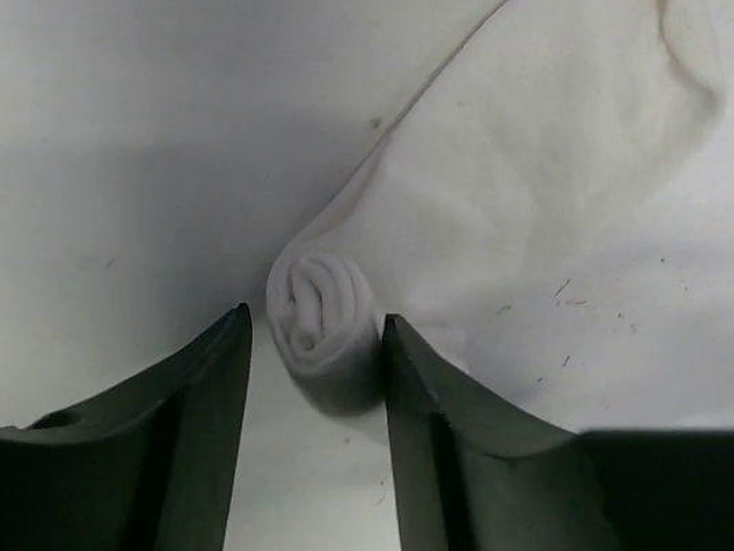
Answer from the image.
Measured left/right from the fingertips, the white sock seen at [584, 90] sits 3.2 in right.
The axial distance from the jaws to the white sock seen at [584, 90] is 2.6 in.
